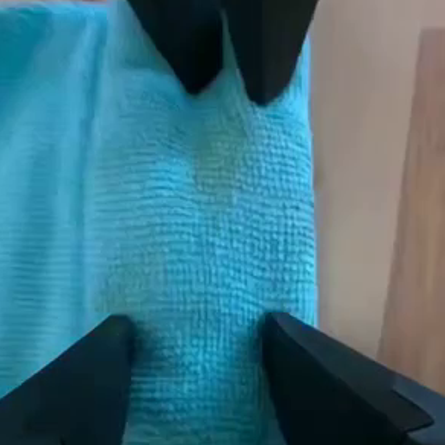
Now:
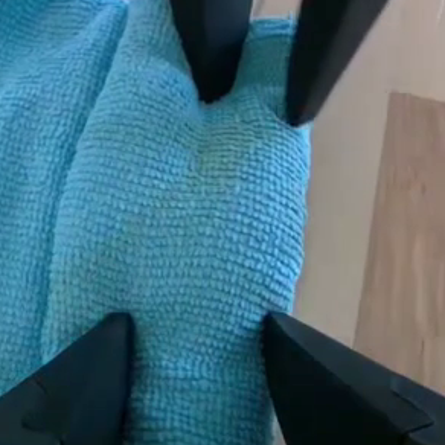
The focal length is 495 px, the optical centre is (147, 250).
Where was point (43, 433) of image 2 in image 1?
on the gripper
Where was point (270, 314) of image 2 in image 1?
on the gripper
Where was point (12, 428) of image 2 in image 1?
on the gripper
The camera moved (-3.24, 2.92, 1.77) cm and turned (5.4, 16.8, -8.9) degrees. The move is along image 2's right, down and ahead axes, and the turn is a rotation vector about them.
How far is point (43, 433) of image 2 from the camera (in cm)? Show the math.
Same point in image 1: it moves with the camera, so can't triangulate
Depth ~ 5.8 cm
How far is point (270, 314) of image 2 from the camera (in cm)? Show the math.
Same point in image 1: it moves with the camera, so can't triangulate
Depth ~ 10.5 cm
